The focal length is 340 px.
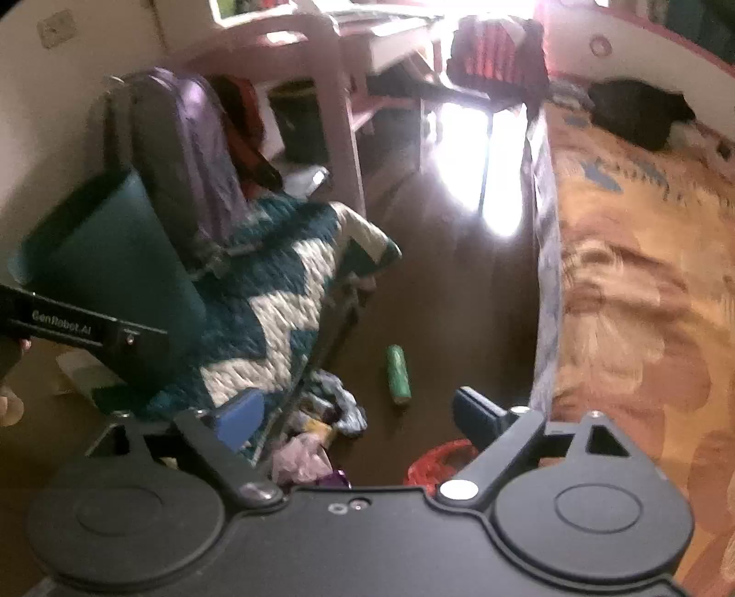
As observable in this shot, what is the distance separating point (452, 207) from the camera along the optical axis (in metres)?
1.257

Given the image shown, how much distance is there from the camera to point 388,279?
1.053 meters

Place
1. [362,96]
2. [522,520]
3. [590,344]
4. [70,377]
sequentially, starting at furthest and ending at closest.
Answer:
1. [362,96]
2. [70,377]
3. [590,344]
4. [522,520]

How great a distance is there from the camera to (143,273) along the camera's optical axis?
379mm

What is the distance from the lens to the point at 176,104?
16.97 inches

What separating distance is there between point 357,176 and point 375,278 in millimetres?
388

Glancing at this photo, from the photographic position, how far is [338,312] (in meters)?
0.864

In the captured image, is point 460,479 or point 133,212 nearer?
point 460,479

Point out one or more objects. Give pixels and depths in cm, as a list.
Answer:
- green roll (398, 374): 80.4 cm
- orange patterned cover (643, 285): 44.1 cm
- dark green bin (115, 257): 33.0 cm
- pale pink bag (299, 457): 67.0 cm
- grey-blue crumpled wrapper (345, 404): 78.0 cm
- desk (322, 92): 57.9 cm

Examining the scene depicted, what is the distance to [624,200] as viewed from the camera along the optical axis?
58.8 centimetres

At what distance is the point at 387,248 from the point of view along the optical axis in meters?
0.832

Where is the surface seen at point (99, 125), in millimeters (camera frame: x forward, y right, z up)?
(427, -494, 357)

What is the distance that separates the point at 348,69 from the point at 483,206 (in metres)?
0.868

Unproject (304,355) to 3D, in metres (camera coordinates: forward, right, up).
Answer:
(0.657, -0.109, -0.079)

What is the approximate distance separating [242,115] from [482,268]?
32.35 inches

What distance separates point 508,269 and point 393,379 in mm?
546

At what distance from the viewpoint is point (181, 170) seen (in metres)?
0.497

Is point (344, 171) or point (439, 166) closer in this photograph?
point (344, 171)
